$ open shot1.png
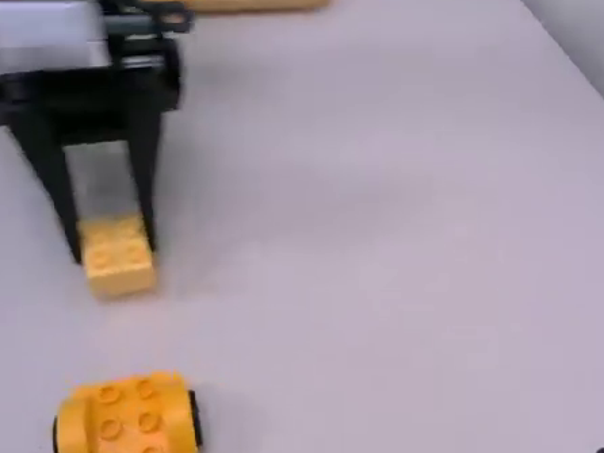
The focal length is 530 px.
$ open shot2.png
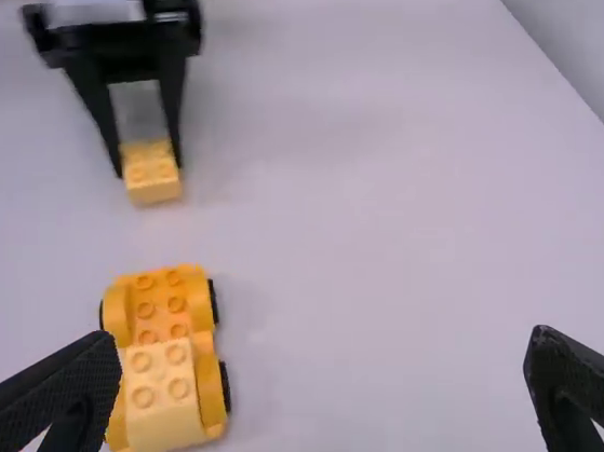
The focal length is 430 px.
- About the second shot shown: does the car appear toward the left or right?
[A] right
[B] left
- [B]
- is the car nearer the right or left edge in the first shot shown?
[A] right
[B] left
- [B]
